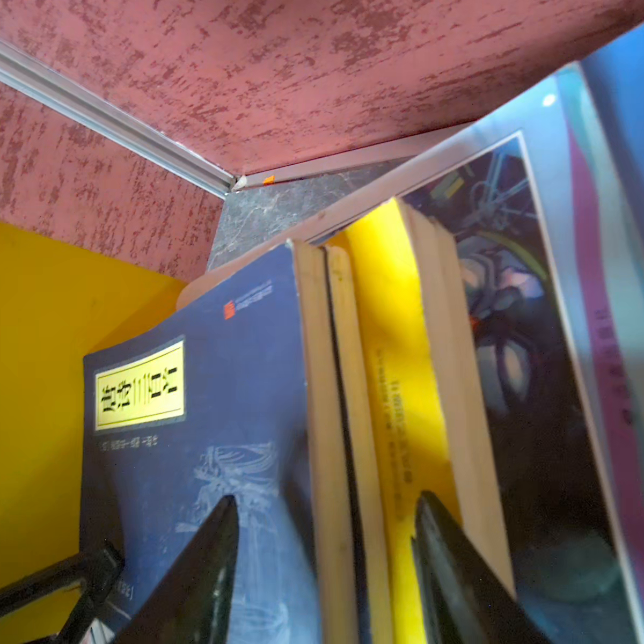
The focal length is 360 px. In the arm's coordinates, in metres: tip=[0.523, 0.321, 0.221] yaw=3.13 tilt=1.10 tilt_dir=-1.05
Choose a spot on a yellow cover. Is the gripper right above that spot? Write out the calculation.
Yellow cover: pixel (411, 448)
Where the gripper would land: (316, 519)
Offset right in the picture ≈ 0.019 m
Offset up in the picture ≈ 0.016 m
Picture right, in the arm's axes = (cos(yaw), sin(yaw)) = (cos(3.13), sin(3.13)) = (-1.000, 0.012)
Picture up, in the arm's axes = (-sin(yaw), cos(yaw)) = (-0.012, -1.000)
Move = offset right · picture right + offset up · picture up = 0.019 · (-1.000, 0.012) + 0.016 · (-0.012, -1.000) = (-0.019, -0.016) m
Goal = tip + move = (0.523, 0.321) + (-0.019, -0.016) = (0.504, 0.305) m
Distance to move = √((-0.019)² + (-0.016)²) = 0.025 m
Lined up (within 0.02 m)? 0.025 ≥ 0.02, so no
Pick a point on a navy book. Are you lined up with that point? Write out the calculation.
Navy book: pixel (196, 392)
Where the gripper would land: (316, 519)
Offset right in the picture ≈ -0.057 m
Offset up in the picture ≈ 0.037 m
Picture right, in the arm's axes = (cos(yaw), sin(yaw)) = (cos(3.13), sin(3.13)) = (-1.000, 0.012)
Picture up, in the arm's axes = (-sin(yaw), cos(yaw)) = (-0.012, -1.000)
Move = offset right · picture right + offset up · picture up = -0.057 · (-1.000, 0.012) + 0.037 · (-0.012, -1.000) = (0.057, -0.038) m
Goal = tip + move = (0.523, 0.321) + (0.057, -0.038) = (0.580, 0.283) m
Distance to move = √(0.057² + (-0.038)²) = 0.069 m
Lined up (within 0.02 m)? 0.069 ≥ 0.02, so no
